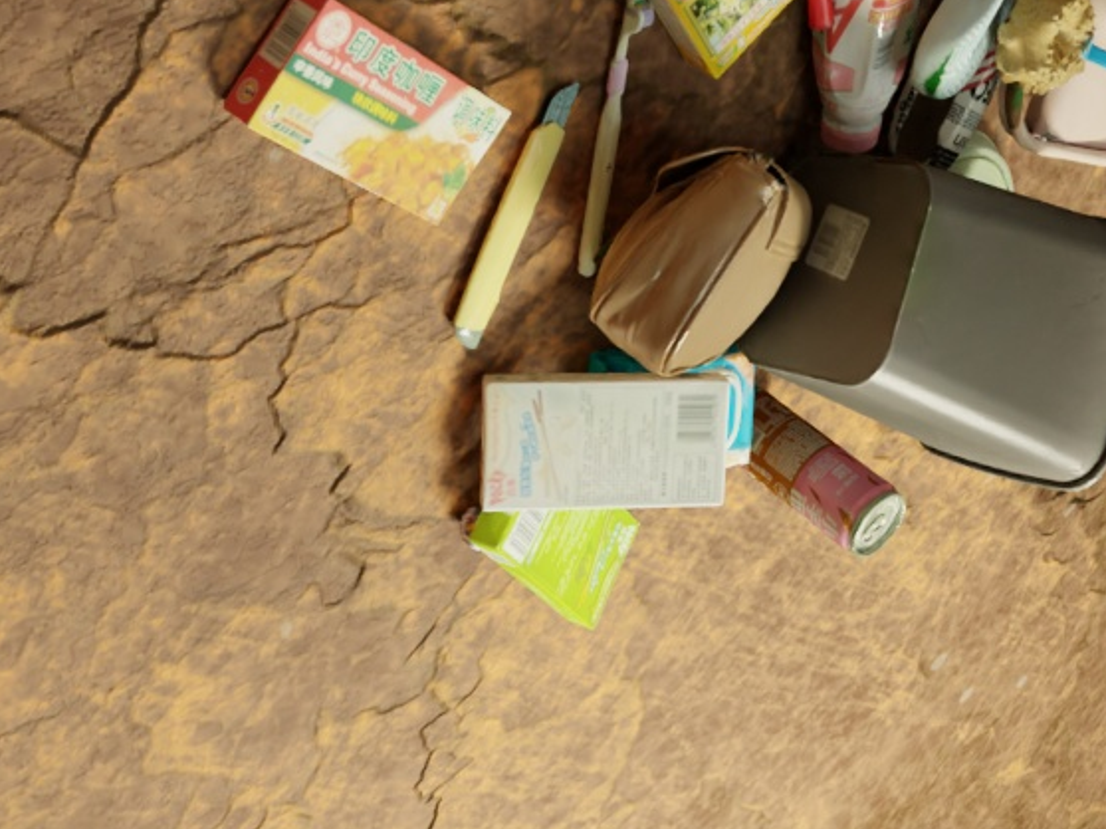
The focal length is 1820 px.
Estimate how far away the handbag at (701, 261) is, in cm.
112.2
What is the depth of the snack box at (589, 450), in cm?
115.5
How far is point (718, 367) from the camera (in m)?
1.200
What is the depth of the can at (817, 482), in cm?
132.8
